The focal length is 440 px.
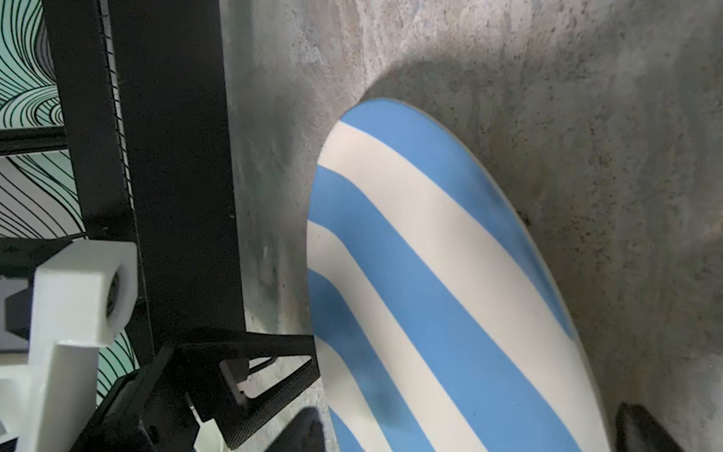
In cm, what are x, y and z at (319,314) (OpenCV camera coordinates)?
(-1.7, 4.1, 24.5)

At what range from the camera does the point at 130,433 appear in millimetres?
219

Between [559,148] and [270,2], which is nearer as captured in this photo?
[559,148]

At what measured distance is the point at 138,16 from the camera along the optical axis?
0.790 ft

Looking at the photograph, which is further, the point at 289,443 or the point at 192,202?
the point at 192,202

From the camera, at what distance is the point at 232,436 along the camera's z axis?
284 mm

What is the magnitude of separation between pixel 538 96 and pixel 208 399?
0.236 m

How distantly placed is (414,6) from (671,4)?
0.307 feet

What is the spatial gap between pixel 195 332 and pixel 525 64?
0.744ft

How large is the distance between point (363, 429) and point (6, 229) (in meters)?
0.854

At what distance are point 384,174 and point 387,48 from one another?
0.050 metres

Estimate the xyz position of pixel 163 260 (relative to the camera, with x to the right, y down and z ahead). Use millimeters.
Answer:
(-104, 16, 282)

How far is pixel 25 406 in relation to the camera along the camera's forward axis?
0.192 meters

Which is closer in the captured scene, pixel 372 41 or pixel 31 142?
pixel 372 41

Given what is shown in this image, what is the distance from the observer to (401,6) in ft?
0.538

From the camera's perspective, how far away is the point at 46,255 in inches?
7.53

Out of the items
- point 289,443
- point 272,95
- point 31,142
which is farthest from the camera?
point 31,142

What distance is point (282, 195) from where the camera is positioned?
11.61 inches

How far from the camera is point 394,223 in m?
0.166

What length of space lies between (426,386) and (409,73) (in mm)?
111

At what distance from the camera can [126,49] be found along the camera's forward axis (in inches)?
9.56

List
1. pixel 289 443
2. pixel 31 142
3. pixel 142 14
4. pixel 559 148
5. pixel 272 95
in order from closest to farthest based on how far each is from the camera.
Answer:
pixel 289 443 → pixel 559 148 → pixel 142 14 → pixel 272 95 → pixel 31 142

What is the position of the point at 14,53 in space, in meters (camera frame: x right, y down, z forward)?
(-0.476, -0.237, 0.745)
